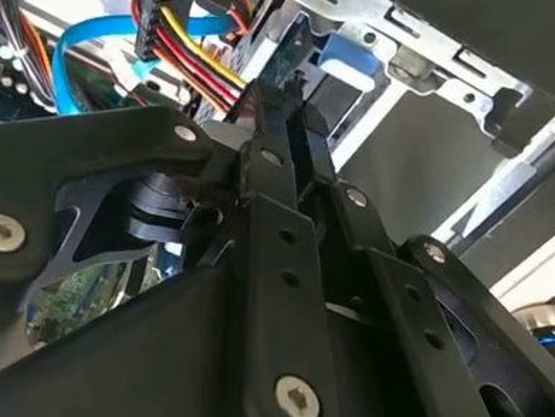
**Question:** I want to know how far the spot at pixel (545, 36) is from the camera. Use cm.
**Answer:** 13.7 cm

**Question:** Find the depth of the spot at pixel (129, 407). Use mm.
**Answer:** 65 mm

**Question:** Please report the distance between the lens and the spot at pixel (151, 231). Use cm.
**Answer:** 11.0 cm

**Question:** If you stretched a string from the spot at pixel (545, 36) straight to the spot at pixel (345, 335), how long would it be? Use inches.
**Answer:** 3.7 in

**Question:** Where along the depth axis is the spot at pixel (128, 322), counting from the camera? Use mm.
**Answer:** 74 mm

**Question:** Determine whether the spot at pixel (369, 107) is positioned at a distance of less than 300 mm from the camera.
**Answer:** Yes

